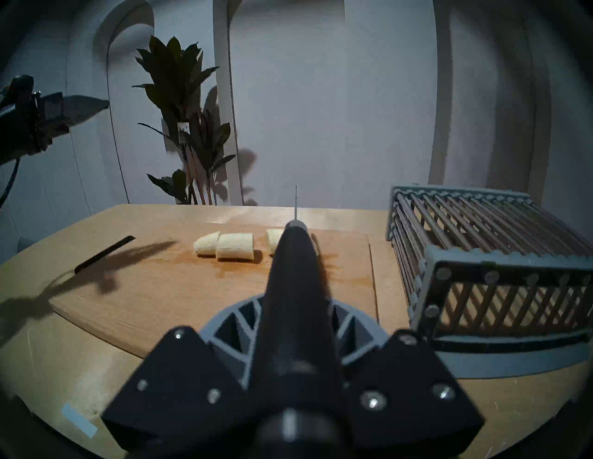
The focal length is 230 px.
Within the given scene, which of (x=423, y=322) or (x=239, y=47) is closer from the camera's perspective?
(x=423, y=322)

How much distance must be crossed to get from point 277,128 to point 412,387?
65.73 inches

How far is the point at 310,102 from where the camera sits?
1.43 meters

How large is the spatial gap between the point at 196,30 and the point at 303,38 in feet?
2.26

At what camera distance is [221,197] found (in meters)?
1.64

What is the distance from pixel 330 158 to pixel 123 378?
1.56m

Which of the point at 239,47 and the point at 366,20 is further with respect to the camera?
the point at 239,47

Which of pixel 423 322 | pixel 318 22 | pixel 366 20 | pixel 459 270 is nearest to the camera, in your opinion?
pixel 459 270

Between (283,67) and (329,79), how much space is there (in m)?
0.31

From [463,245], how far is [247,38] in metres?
1.82

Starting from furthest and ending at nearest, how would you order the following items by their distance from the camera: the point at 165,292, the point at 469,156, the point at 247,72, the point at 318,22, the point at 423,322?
the point at 247,72
the point at 469,156
the point at 318,22
the point at 165,292
the point at 423,322

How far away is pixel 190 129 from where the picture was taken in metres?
1.35

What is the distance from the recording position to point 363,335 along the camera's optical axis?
82 mm

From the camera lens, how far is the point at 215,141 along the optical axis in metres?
1.42

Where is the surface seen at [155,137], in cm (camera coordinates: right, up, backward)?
(-116.2, 78.1, -176.2)

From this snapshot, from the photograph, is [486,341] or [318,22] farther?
[318,22]

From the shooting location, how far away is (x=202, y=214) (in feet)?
1.70

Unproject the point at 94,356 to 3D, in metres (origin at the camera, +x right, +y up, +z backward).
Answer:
(-0.180, -0.114, -0.165)

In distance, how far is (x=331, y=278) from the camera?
24.1 centimetres

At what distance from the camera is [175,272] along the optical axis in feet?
0.86

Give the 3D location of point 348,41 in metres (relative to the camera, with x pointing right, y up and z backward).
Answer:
(0.300, 1.034, -1.090)

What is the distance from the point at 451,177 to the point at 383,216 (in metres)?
1.31

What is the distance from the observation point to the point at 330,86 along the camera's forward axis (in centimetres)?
135.5
